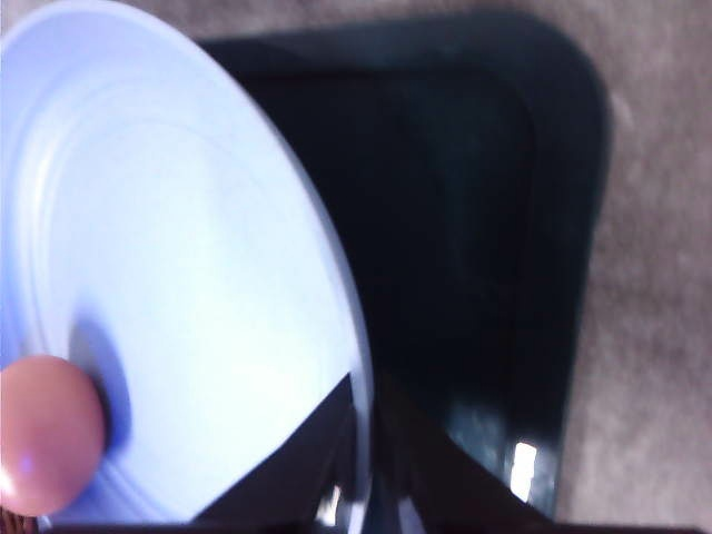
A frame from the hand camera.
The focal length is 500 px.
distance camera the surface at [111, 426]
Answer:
Maybe 19.8 cm.
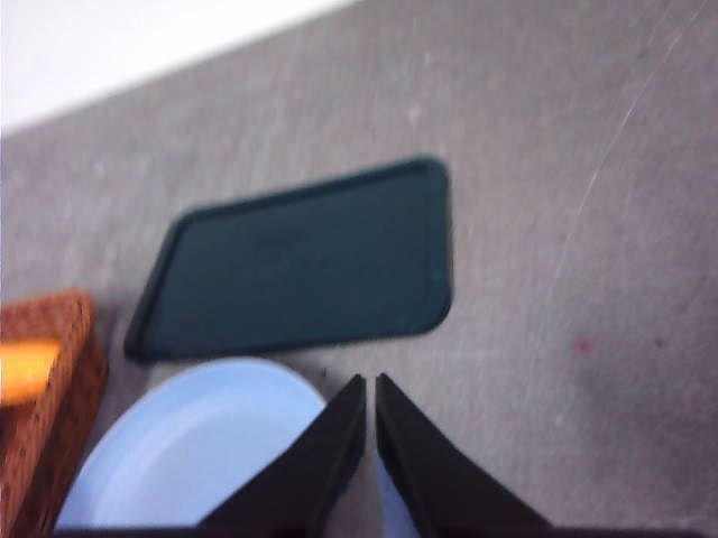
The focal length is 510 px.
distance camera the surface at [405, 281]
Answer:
Maybe 34.7 cm.
